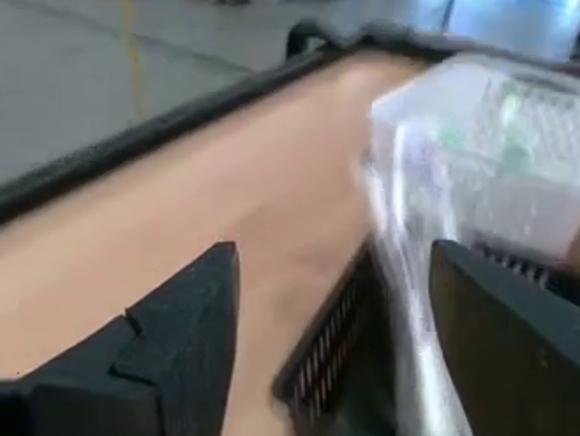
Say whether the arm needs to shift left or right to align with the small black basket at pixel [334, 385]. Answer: Right.
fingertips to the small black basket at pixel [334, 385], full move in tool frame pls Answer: Right 0.6 in, then down 5.2 in, then forward 4.5 in.
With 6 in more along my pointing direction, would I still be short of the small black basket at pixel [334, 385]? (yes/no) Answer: No.
